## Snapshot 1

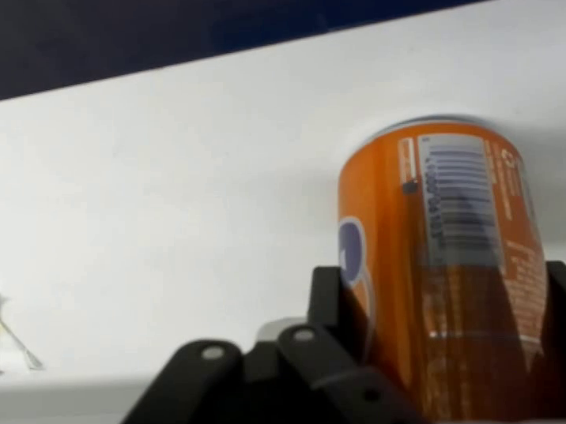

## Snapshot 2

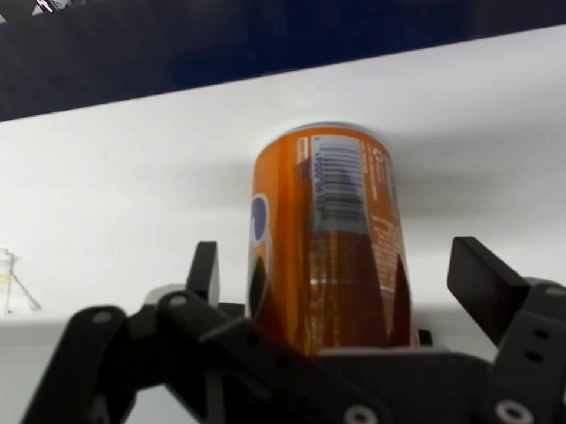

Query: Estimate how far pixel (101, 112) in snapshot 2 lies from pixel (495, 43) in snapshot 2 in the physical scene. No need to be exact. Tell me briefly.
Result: Estimated: 14 cm.
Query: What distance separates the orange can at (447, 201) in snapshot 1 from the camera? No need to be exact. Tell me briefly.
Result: Approximately 14 cm.
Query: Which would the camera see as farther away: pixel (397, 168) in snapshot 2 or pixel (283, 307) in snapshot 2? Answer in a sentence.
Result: My answer is pixel (397, 168) in snapshot 2.
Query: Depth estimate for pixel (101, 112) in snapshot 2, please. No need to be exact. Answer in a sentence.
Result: The camera is 16 cm from pixel (101, 112) in snapshot 2.
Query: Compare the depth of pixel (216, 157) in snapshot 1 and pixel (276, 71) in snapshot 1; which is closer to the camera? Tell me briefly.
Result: pixel (276, 71) in snapshot 1
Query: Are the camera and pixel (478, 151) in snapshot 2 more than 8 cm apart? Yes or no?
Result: Yes.
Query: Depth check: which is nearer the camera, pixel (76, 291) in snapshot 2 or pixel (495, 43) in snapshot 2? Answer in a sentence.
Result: That would be pixel (495, 43) in snapshot 2.
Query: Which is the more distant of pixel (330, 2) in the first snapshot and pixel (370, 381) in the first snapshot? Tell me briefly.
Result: Probably pixel (330, 2) in the first snapshot.
